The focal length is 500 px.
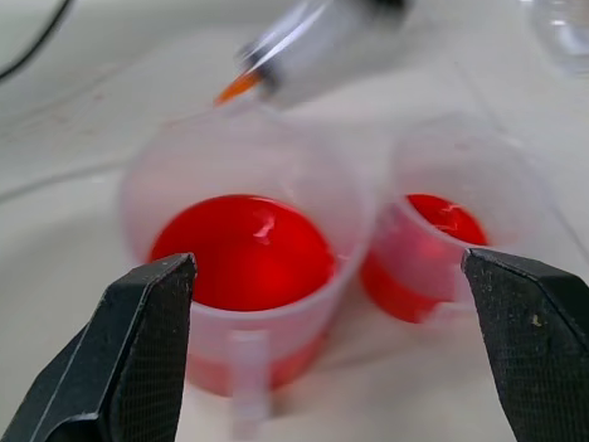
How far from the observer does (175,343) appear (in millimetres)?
82

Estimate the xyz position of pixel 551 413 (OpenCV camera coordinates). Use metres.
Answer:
(0.036, 0.027, 0.069)

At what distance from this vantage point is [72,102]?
1.104ft

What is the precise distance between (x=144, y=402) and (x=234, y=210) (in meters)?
0.178

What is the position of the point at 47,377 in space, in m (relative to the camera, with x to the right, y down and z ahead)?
(-0.031, 0.019, 0.060)

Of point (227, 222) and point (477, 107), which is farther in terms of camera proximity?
point (477, 107)

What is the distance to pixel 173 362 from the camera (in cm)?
8.0

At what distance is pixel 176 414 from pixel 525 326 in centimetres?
5.8

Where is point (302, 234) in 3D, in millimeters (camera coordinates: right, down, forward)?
(4, 7, 243)

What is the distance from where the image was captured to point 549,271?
0.079m

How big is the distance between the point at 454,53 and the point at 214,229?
29.6cm

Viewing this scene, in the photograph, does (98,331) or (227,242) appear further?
(227,242)

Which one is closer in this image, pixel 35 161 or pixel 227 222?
pixel 227 222

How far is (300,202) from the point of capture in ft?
0.799

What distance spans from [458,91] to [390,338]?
227 mm

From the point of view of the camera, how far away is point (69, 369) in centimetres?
6.1

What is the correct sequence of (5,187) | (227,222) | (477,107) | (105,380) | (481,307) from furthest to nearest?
(477,107) > (5,187) > (227,222) > (481,307) > (105,380)

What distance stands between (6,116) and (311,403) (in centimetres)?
26.7

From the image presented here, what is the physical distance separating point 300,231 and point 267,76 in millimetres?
134

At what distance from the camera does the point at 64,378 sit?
6.0 centimetres

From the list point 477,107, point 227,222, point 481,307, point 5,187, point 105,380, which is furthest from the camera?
point 477,107

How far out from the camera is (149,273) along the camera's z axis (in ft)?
0.269

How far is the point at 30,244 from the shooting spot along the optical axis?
10.79 inches
